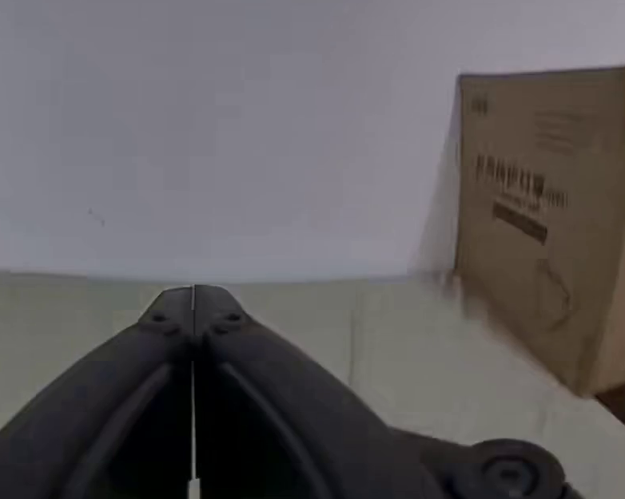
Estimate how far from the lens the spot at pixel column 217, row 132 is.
40.3 in.

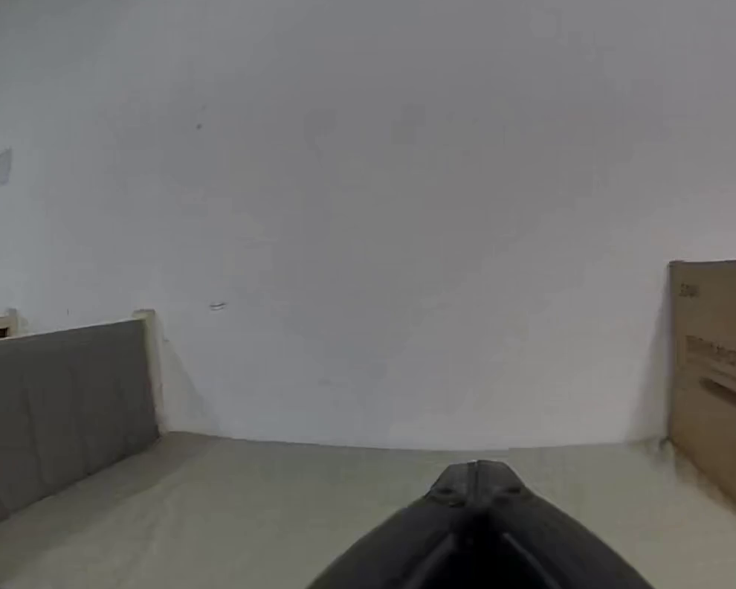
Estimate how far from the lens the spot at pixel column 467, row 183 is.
40.2 in.

